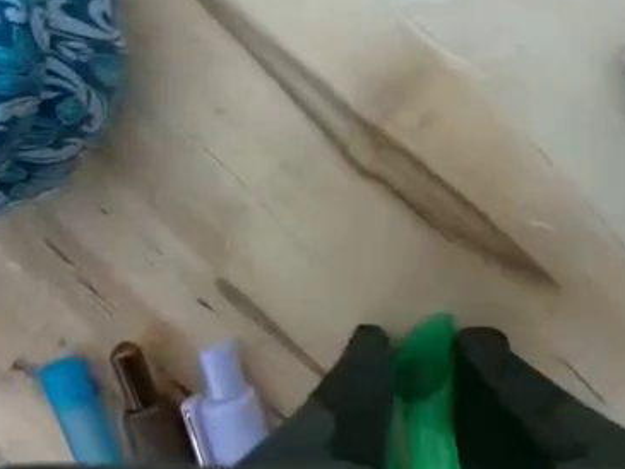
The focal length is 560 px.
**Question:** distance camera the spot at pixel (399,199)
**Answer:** 9.0 cm

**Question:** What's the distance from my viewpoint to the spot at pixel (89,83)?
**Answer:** 8.4 cm

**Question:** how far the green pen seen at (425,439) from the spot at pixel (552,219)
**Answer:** 4.5 cm

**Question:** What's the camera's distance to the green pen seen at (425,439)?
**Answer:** 9.7 cm

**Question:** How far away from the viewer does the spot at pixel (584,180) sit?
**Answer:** 8.5 cm

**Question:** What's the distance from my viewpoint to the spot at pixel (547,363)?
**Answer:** 9.2 cm

